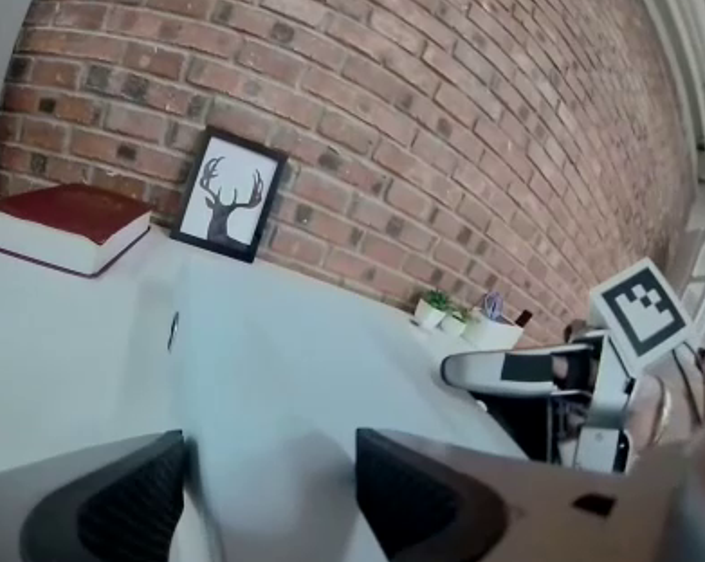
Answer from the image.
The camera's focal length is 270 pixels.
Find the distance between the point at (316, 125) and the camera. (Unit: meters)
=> The camera sees the point at (316, 125) at a depth of 0.471 m.
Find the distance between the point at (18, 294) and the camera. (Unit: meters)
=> The camera sees the point at (18, 294) at a depth of 0.118 m.
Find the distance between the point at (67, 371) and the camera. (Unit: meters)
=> The camera sees the point at (67, 371) at a depth of 0.106 m.
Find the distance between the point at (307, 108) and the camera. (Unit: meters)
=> The camera sees the point at (307, 108) at a depth of 0.454 m.
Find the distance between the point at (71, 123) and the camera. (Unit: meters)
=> The camera sees the point at (71, 123) at a depth of 0.283 m.
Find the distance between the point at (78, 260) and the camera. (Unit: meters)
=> The camera sees the point at (78, 260) at a depth of 0.177 m.
